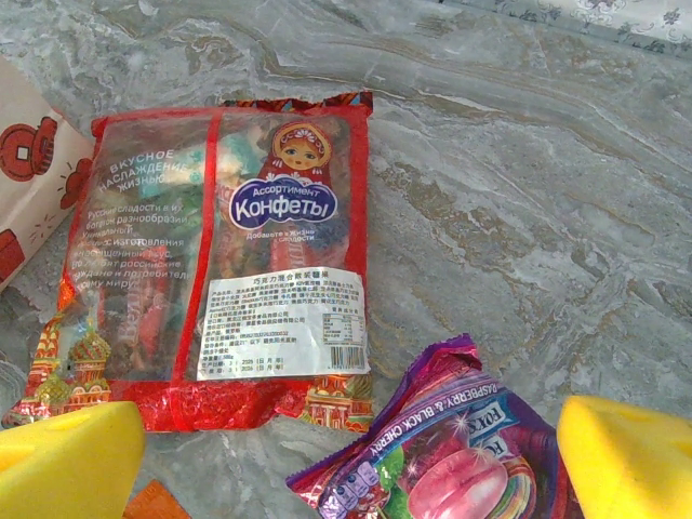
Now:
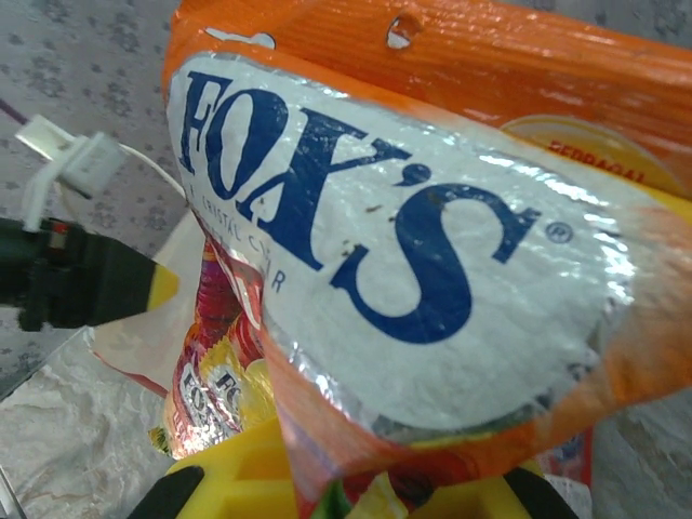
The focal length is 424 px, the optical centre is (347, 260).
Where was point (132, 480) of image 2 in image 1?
out of view
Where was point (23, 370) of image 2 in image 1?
out of view
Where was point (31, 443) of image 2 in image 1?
out of view
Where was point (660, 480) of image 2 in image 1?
[460, 247]
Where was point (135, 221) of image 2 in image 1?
out of view
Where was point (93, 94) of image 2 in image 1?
out of view
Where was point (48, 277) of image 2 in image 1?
out of view
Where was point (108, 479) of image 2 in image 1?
out of view
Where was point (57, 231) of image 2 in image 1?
out of view
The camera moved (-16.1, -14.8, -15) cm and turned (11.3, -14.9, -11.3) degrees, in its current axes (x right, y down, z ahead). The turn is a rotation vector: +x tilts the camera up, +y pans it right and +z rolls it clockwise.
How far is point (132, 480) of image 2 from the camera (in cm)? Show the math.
In image 1: out of view, so can't triangulate
Estimated depth ≈ 49.6 cm
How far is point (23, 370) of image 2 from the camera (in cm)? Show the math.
In image 1: out of view, so can't triangulate
Estimated depth ≈ 64.5 cm
